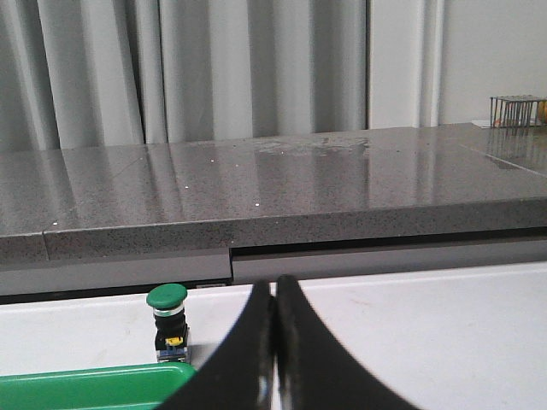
For the log: distance between the surface at <526, 186> and the surface at <106, 34>? Answer: It comes to 37.4 inches.
Which of the surface at <388, 227> or the surface at <106, 34> is the shorter distance from the camera? Answer: The surface at <388, 227>, it seems.
From where the camera is, is the surface at <439, 32> the more distant one compared to the surface at <526, 186>? Yes or no? Answer: Yes
Check whether the distance from the camera to the surface at <497, 377> is below 28 inches. Yes or no? Answer: Yes
